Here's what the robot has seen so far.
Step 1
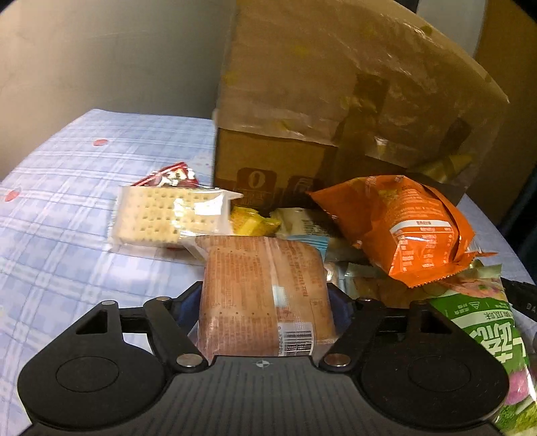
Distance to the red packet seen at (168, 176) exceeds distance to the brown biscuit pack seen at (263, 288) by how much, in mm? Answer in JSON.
{"answer_mm": 120}

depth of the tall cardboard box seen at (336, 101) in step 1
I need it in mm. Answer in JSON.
{"answer_mm": 169}

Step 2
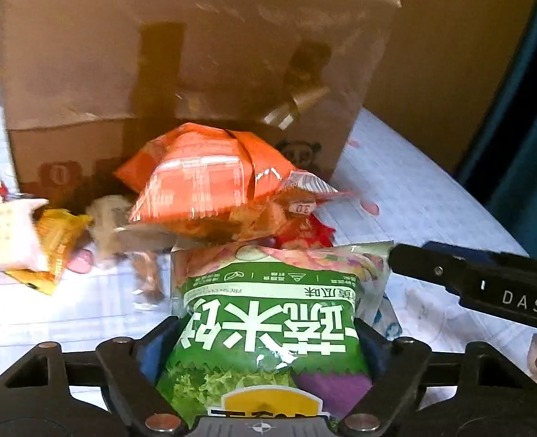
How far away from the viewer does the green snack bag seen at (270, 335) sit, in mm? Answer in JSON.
{"answer_mm": 108}

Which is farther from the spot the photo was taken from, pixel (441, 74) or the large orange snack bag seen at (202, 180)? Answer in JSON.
{"answer": "pixel (441, 74)"}

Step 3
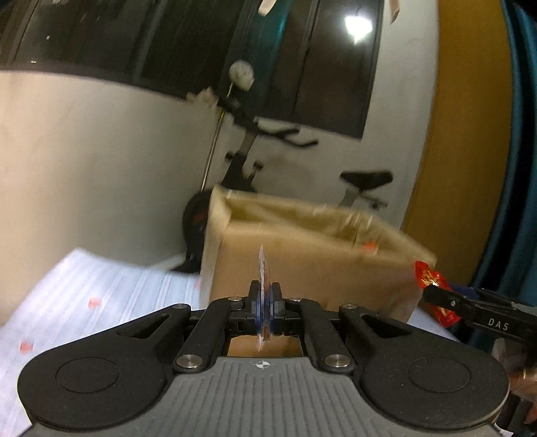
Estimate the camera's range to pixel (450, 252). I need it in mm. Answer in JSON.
{"answer_mm": 652}

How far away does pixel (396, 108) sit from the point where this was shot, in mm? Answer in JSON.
{"answer_mm": 1187}

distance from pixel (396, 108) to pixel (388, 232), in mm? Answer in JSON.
{"answer_mm": 1182}

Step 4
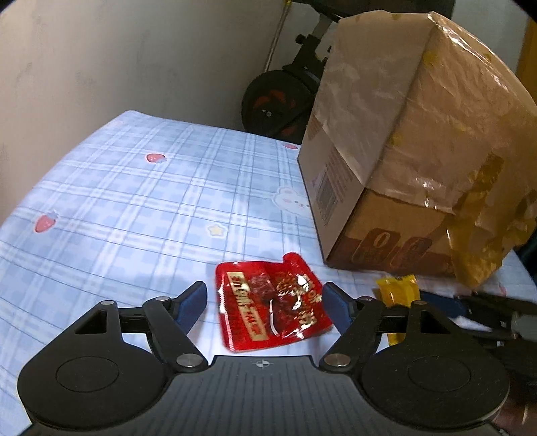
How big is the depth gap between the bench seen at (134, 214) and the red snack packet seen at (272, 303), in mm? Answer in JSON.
{"answer_mm": 47}

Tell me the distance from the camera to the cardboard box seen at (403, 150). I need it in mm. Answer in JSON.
{"answer_mm": 152}

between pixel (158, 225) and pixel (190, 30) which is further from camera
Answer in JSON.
{"answer": "pixel (190, 30)"}

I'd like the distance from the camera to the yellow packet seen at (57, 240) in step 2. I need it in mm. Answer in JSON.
{"answer_mm": 207}

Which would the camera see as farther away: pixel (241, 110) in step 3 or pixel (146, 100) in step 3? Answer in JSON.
{"answer": "pixel (241, 110) in step 3"}

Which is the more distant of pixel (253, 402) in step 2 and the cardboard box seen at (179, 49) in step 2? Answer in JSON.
{"answer": "cardboard box seen at (179, 49) in step 2"}

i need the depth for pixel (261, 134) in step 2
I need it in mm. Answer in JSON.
{"answer_mm": 259}

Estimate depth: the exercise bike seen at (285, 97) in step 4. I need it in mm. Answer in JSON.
{"answer_mm": 1160}

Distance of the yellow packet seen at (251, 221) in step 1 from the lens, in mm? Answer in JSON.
{"answer_mm": 221}

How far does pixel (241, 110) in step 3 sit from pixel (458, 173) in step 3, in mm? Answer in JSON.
{"answer_mm": 1113}

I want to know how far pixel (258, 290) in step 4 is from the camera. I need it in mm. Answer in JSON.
{"answer_mm": 185}

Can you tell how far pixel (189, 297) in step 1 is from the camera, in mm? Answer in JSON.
{"answer_mm": 113}

